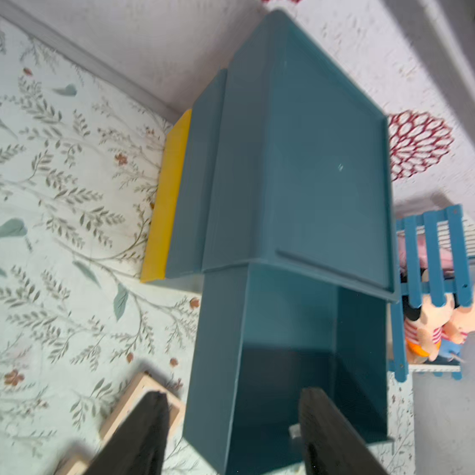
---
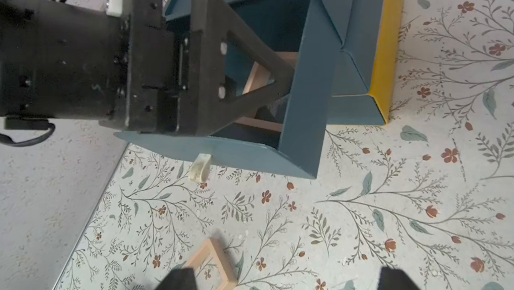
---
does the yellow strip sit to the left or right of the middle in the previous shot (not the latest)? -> left
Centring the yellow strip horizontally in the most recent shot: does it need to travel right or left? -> left
